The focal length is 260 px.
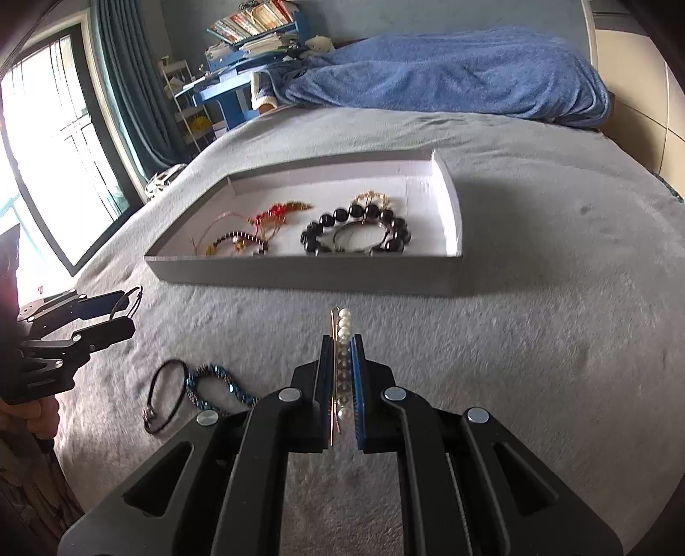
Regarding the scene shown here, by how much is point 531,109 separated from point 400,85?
1.473 ft

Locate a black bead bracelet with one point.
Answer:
(400,233)

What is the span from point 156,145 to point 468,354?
2.173 m

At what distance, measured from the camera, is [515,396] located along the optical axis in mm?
108

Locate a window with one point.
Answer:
(51, 141)

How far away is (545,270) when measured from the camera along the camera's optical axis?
0.529 ft

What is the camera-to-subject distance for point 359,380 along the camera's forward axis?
86 millimetres

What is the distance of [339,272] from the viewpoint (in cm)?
16.9

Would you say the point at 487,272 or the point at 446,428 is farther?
the point at 487,272

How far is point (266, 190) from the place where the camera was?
34.2 centimetres

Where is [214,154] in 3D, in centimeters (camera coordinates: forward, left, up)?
(58.1, 32.8, 33.4)

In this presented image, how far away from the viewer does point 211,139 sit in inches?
70.44

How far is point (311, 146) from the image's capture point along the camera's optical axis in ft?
1.557

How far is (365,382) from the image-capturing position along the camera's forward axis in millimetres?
85

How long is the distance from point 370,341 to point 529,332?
0.103 meters

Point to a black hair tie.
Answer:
[165, 395]

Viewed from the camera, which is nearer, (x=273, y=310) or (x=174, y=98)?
(x=273, y=310)

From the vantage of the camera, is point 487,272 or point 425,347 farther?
point 487,272

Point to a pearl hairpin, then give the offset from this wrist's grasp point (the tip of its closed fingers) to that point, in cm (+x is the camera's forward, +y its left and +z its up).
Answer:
(343, 323), offset (0.1, -0.1, 1.5)

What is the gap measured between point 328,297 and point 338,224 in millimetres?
88

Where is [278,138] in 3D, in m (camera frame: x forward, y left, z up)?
(0.587, 0.154, 0.362)
